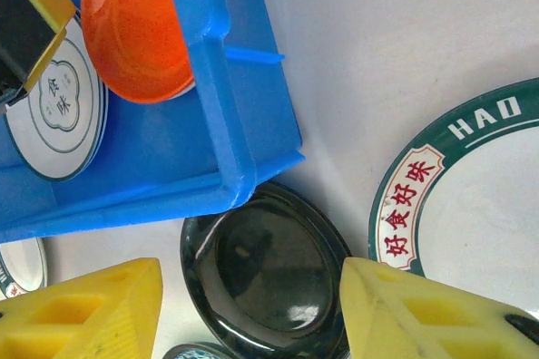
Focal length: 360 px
* **fingertips to the green-rimmed plate at (480, 221) along approach axis (mm):** 80
* **the white plate at (59, 104) side relative to gripper (left/right):** left
* **the green-rimmed plate at (480, 221) left-right relation to gripper:** right
* **fingertips to the white plate at (59, 104) along approach axis (mm):** 271
